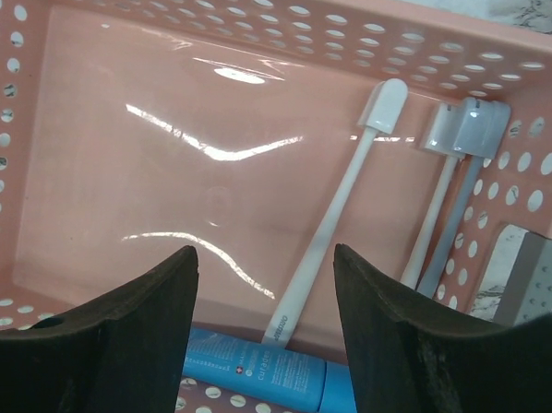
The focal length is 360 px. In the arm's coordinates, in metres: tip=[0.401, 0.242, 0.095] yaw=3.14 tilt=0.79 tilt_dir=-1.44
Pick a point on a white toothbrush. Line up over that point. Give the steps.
White toothbrush: at (330, 215)
Going straight down, the gripper lands at: (287, 227)
Error right in the picture ≈ 0.026 m
Error up in the picture ≈ 0.009 m
Picture right, in the arm's axes = (cos(yaw), sin(yaw)) = (cos(3.14), sin(3.14)) = (-1.000, 0.002)
Picture up, in the arm's axes = (-sin(yaw), cos(yaw)) = (-0.002, -1.000)
Move = error right * picture right + error up * picture up = 0.026 * (-1.000, 0.002) + 0.009 * (-0.002, -1.000) = (-0.026, -0.009) m
Goal = tip + move = (0.401, 0.242) + (-0.026, -0.009) = (0.375, 0.233) m
Length of the move = sqrt((-0.026)^2 + (-0.009)^2) = 0.028 m
Lined up before the move (within 0.02 m)? 0.028 >= 0.02, so no
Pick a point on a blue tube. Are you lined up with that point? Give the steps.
Blue tube: at (258, 370)
Going straight down, the gripper lands at: (287, 227)
Error right in the picture ≈ -0.013 m
Error up in the picture ≈ -0.074 m
Picture right, in the arm's axes = (cos(yaw), sin(yaw)) = (cos(3.14), sin(3.14)) = (-1.000, 0.002)
Picture up, in the arm's axes = (-sin(yaw), cos(yaw)) = (-0.002, -1.000)
Move = error right * picture right + error up * picture up = -0.013 * (-1.000, 0.002) + (-0.074) * (-0.002, -1.000) = (0.013, 0.074) m
Goal = tip + move = (0.401, 0.242) + (0.013, 0.074) = (0.414, 0.316) m
Length of the move = sqrt(0.013^2 + 0.074^2) = 0.075 m
Lined up (within 0.02 m)? 0.075 >= 0.02, so no
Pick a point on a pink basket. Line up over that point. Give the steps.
Pink basket: at (258, 19)
Going straight down, the gripper lands at: (287, 227)
Error right in the picture ≈ -0.005 m
Error up in the picture ≈ 0.102 m
Picture right, in the arm's axes = (cos(yaw), sin(yaw)) = (cos(3.14), sin(3.14)) = (-1.000, 0.002)
Picture up, in the arm's axes = (-sin(yaw), cos(yaw)) = (-0.002, -1.000)
Move = error right * picture right + error up * picture up = -0.005 * (-1.000, 0.002) + 0.102 * (-0.002, -1.000) = (0.005, -0.102) m
Goal = tip + move = (0.401, 0.242) + (0.005, -0.102) = (0.406, 0.140) m
Length of the move = sqrt(0.005^2 + (-0.102)^2) = 0.102 m
Lined up before the move (within 0.02 m)? 0.102 >= 0.02, so no
